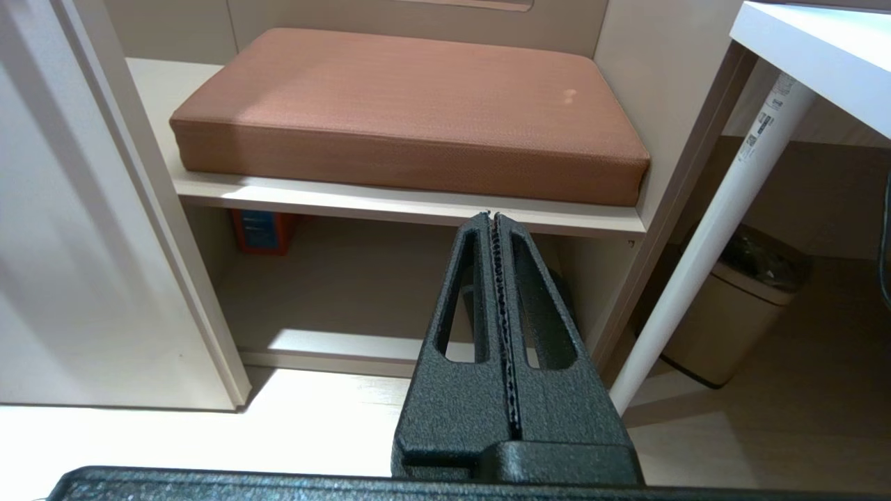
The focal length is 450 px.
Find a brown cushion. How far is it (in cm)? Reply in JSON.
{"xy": [335, 106], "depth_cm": 67.0}
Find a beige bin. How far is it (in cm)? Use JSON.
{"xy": [753, 284], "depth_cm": 79.0}
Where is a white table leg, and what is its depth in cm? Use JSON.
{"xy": [790, 98], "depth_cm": 43.7}
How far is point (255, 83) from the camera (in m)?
0.71
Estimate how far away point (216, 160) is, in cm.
66.4
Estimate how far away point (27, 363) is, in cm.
73.9
